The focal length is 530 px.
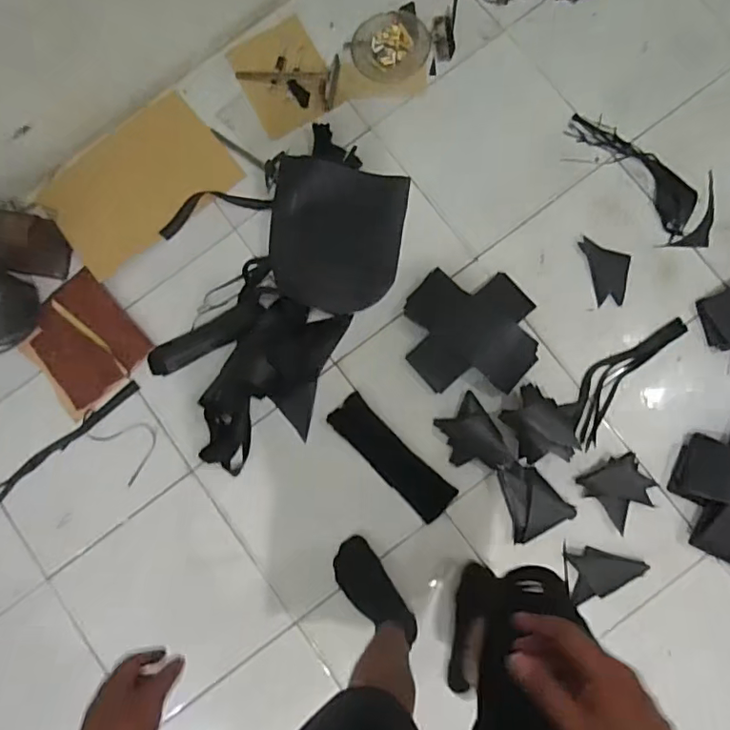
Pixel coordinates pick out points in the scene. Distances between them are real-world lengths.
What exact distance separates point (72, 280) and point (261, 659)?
3.076 feet

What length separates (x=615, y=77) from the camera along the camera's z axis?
120.1 cm

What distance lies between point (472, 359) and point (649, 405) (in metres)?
0.39

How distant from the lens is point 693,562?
109.7 centimetres

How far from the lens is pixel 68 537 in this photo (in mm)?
1188

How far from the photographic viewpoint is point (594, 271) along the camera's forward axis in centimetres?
118.6

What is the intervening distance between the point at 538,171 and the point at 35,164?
3.787ft

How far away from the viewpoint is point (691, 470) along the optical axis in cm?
112.2

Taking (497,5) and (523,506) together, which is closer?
(523,506)

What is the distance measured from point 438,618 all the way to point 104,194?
1.25m

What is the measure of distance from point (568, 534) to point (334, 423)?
0.55 meters

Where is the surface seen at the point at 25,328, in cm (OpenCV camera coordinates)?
(-76.4, -8.3, 120.3)

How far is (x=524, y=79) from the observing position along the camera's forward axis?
3.949 feet

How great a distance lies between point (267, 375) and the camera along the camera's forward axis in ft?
3.91

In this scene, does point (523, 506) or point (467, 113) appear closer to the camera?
point (523, 506)

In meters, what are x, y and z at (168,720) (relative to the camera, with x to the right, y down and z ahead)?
(-0.406, 0.734, 1.104)

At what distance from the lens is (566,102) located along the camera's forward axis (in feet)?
3.96

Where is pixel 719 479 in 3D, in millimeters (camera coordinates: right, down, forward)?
(730, 237, 1104)

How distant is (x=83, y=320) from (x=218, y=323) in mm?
306

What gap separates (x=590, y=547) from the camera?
111.4 cm
